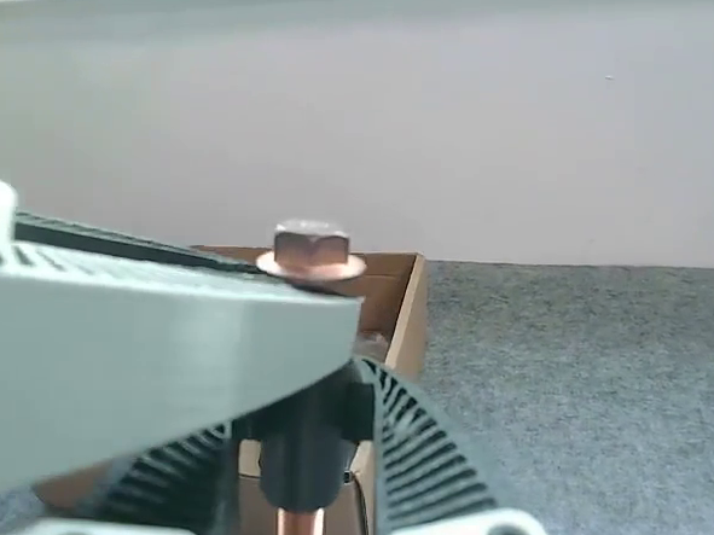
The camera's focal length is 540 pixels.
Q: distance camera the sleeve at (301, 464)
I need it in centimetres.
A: About 11.3 centimetres.
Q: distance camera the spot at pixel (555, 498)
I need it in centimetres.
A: About 28.0 centimetres.
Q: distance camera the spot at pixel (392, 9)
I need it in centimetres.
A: About 38.5 centimetres.
